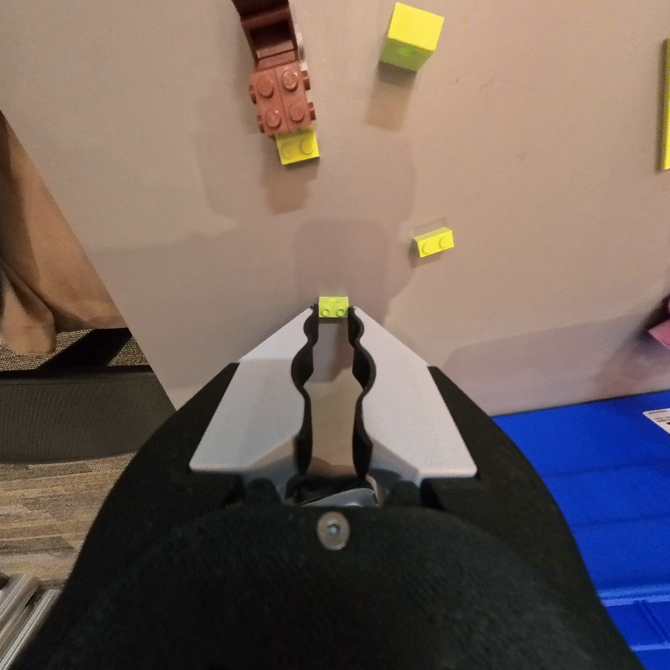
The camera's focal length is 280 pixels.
**Question:** How far does the camera sit from point <372, 33>? Reply in plain English.
**Answer:** Point <372, 33> sits 4.2 inches from the camera.

**Question:** Quick one: how much further out is the worktop seen at <143, 179> than the brown-and-lime assembly seen at <286, 113>? Reply in plain English.
**Answer:** The range offset of the worktop seen at <143, 179> beyond the brown-and-lime assembly seen at <286, 113> is 1.5 inches.

**Question:** So which is further, the small lime brick seen at <333, 307> or point <432, 432>? Reply in plain English.
**Answer:** Of the small lime brick seen at <333, 307> and point <432, 432>, the one sitting further away is the small lime brick seen at <333, 307>.

**Question:** At what distance from the camera does point <67, 340> appear? Reply in plain English.
**Answer:** The camera is separated from point <67, 340> by 30.1 inches.

**Question:** At what distance from the camera does point <612, 177> appear? Reply in plain English.
**Answer:** In this image, the depth of point <612, 177> is roughly 5.1 inches.

**Question:** What's the length of the vector from the brown-and-lime assembly seen at <286, 113> to the small lime brick seen at <333, 307>? Reply in plain English.
**Answer:** The small lime brick seen at <333, 307> lies at a distance from the brown-and-lime assembly seen at <286, 113> of about 3.3 inches.

